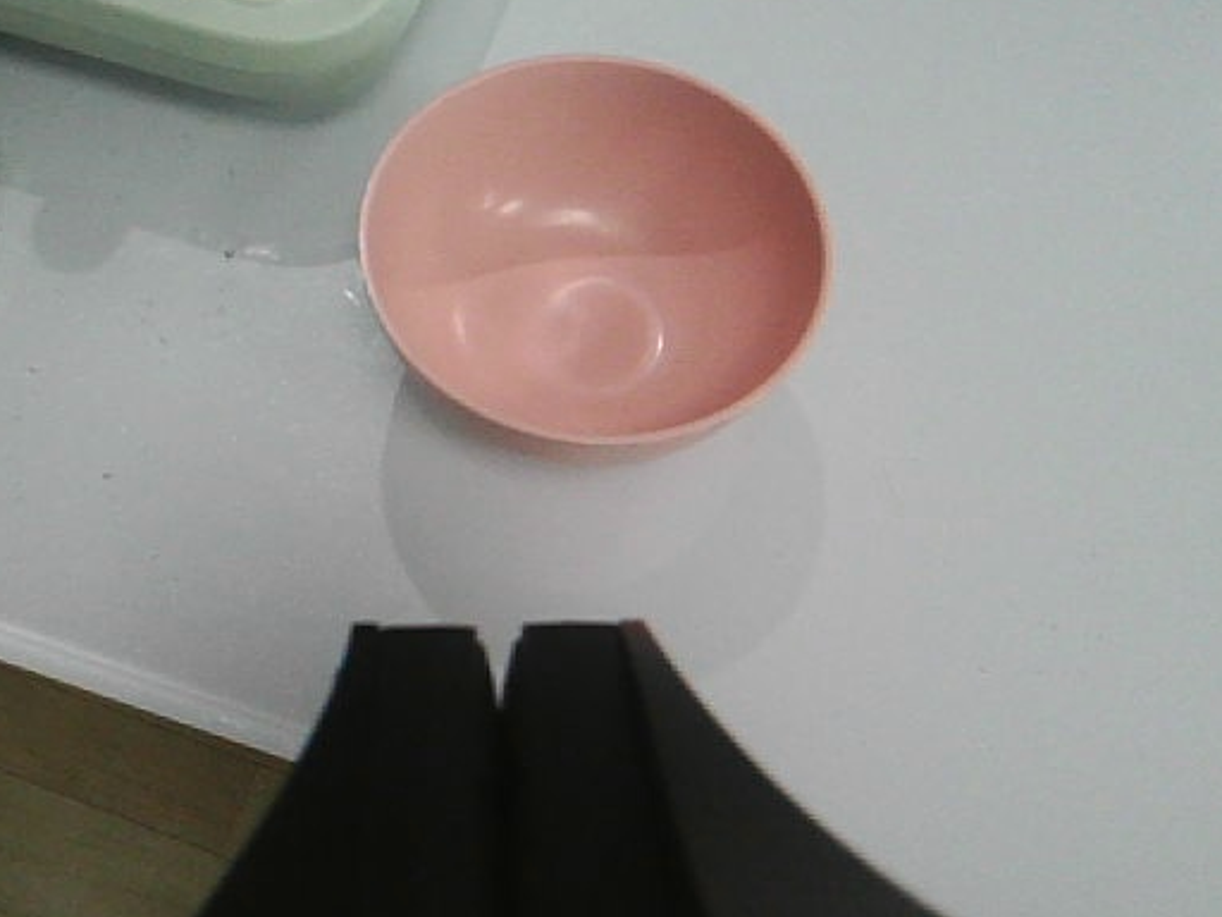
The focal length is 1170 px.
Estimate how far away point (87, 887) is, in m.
1.03
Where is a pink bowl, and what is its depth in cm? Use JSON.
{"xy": [597, 244], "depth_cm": 38.9}
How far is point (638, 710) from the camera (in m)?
0.10
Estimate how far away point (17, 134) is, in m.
0.42
